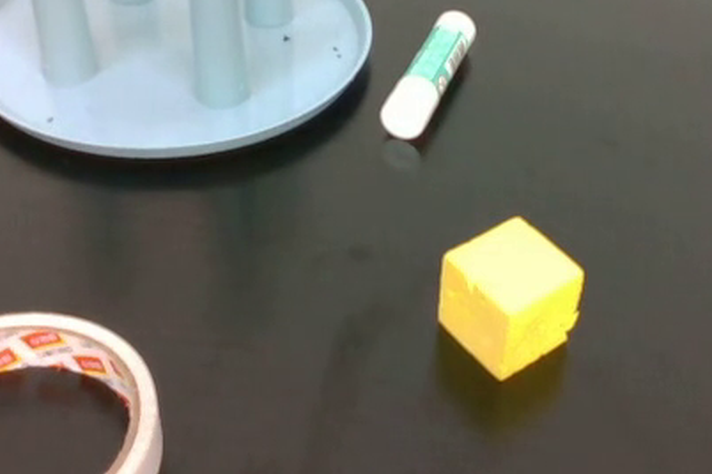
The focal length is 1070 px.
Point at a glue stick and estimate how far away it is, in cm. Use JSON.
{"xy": [408, 108], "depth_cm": 48.1}
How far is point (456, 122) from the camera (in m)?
0.493
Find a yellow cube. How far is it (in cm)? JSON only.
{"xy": [510, 285], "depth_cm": 36.8}
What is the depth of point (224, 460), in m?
0.345
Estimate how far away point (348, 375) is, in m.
0.375
